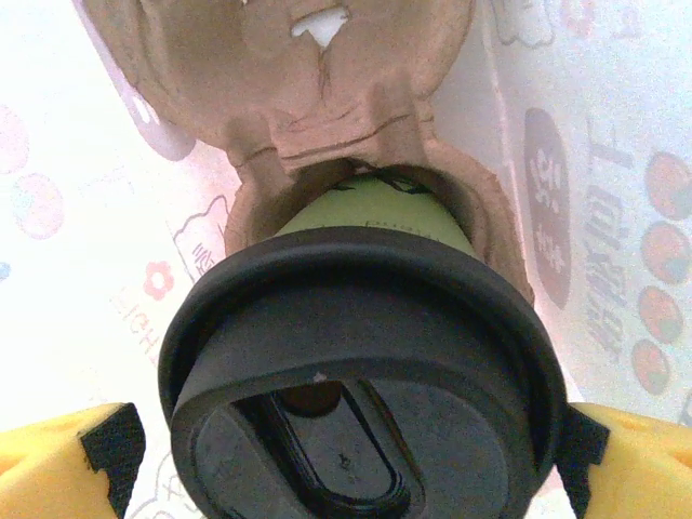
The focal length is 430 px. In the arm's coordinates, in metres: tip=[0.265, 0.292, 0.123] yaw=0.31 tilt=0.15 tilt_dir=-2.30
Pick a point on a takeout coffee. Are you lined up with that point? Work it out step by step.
Takeout coffee: pixel (357, 324)
Where the gripper would land: (349, 424)
Error right in the image ≈ 0.002 m
Error up in the image ≈ 0.031 m
Image right, in the arm's axes = (cos(yaw), sin(yaw)) = (cos(0.31), sin(0.31)) = (0.952, 0.305)
Image up, in the arm's axes = (-sin(yaw), cos(yaw)) = (-0.305, 0.952)
Move = error right × image right + error up × image up = 0.002 × (0.952, 0.305) + 0.031 × (-0.305, 0.952) = (-0.008, 0.030) m
Goal = tip + move = (0.265, 0.292) + (-0.008, 0.030) = (0.257, 0.322) m
Length of the move = √((-0.008)² + 0.030²) = 0.031 m
Lined up (within 0.02 m)? 0.031 ≥ 0.02, so no
